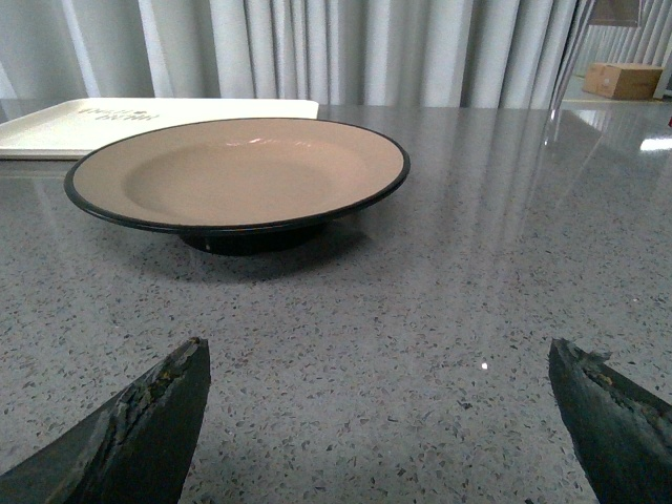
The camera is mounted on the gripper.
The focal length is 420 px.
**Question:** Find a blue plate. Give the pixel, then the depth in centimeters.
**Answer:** No blue plate in view

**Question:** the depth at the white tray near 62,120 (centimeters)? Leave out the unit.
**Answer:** 57.7

